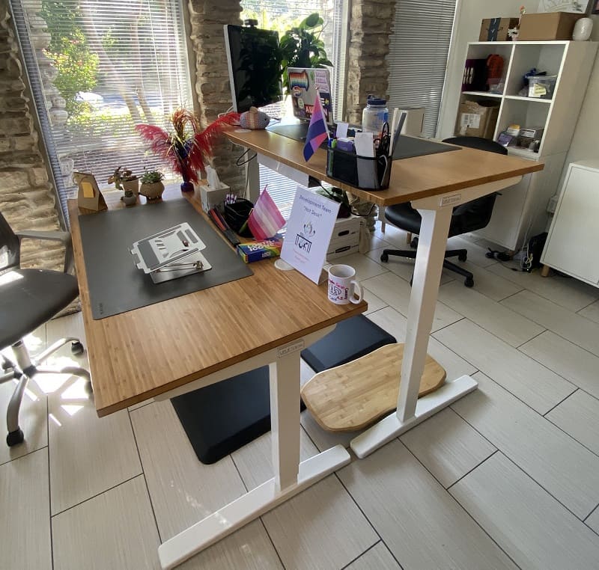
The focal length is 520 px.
(1) More than 0.2 metres wide: is that true of the clear water bottle at pixel (374, 114)? Reply YES or NO.
Solution: NO.
(2) Which of the cardboard box at pixel (548, 26) and the computer monitor at pixel (253, 66) is at the greater distance from the camera?
Solution: The cardboard box is farther.
(3) Tell me the distance from the camera to the clear water bottle at pixel (374, 114). I need it in m. Round it.
Solution: Looks like 1.7 metres.
